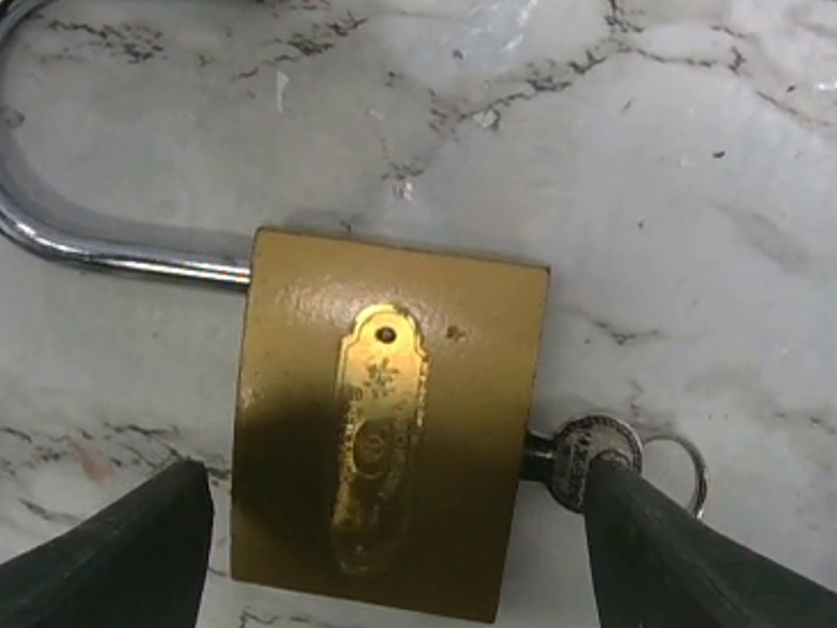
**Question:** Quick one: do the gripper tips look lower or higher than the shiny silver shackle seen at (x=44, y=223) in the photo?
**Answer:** lower

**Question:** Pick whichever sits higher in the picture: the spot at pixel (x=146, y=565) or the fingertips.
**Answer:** the fingertips

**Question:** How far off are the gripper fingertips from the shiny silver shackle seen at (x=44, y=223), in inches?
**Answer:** 3.2 in

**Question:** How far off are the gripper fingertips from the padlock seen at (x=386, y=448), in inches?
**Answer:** 0.3 in

